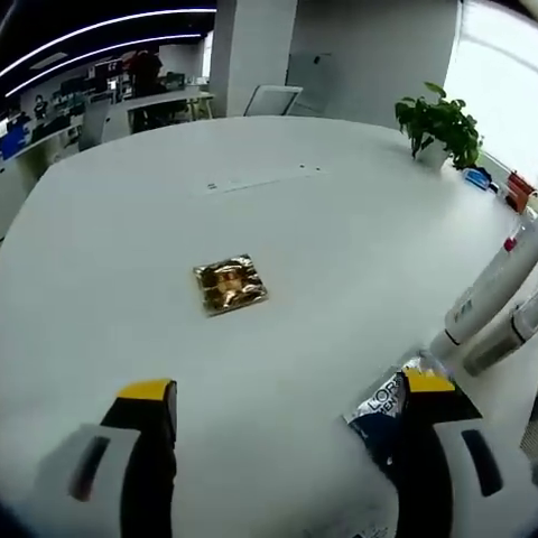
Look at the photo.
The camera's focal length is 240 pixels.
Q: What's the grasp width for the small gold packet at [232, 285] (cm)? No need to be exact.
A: 6 cm.
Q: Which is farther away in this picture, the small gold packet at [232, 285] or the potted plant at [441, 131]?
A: The potted plant.
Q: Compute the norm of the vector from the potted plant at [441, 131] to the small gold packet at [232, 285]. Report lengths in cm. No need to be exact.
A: 85 cm.
